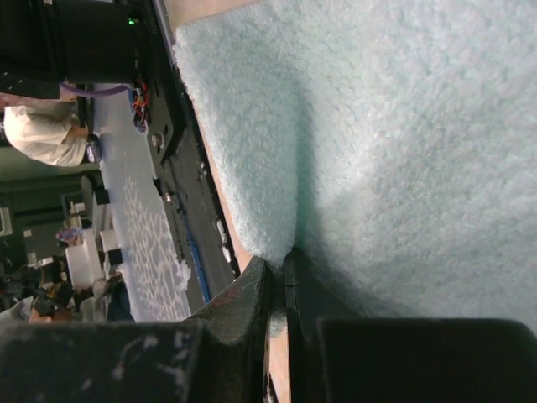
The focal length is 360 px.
### distance left right from fingers to the towel at (424, 126)? I need it in cm. Return JSON. Positive means right.
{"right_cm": 3}

